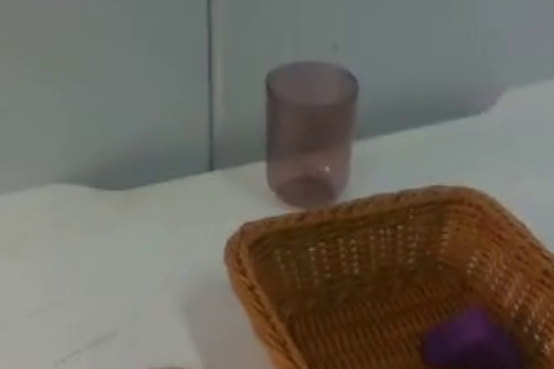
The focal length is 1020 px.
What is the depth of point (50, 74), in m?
0.794
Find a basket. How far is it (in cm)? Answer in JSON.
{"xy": [259, 294], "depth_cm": 61.0}
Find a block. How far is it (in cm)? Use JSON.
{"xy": [473, 344], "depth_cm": 62.0}
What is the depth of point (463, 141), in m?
0.884
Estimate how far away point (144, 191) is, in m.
0.809
